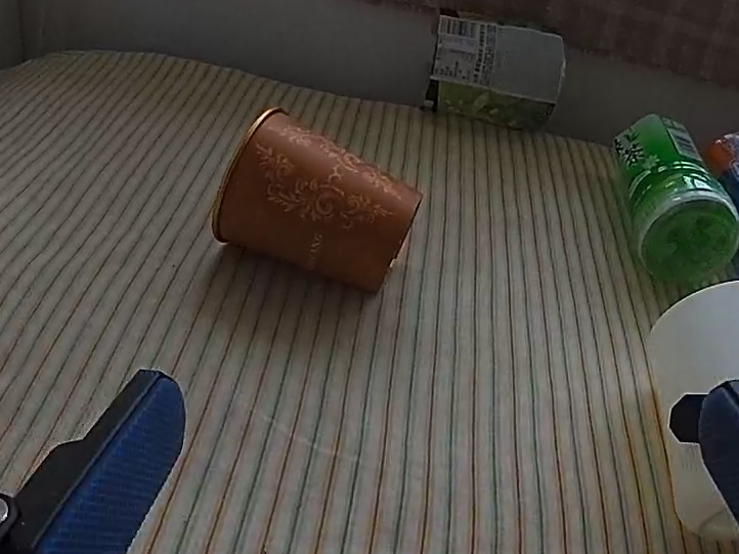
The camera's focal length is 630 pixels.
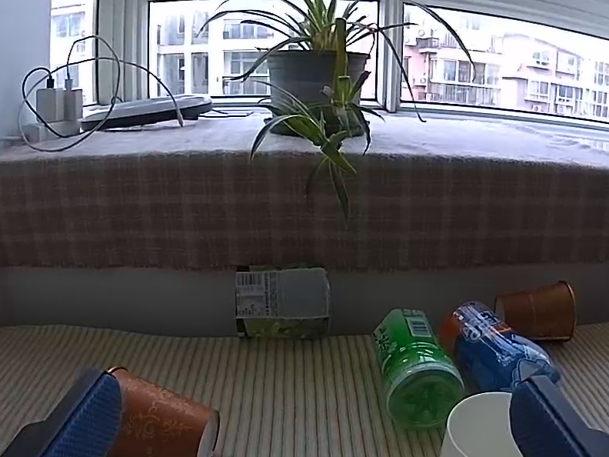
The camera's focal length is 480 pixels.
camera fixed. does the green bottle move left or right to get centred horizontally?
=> left
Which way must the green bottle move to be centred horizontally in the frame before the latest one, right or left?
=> left
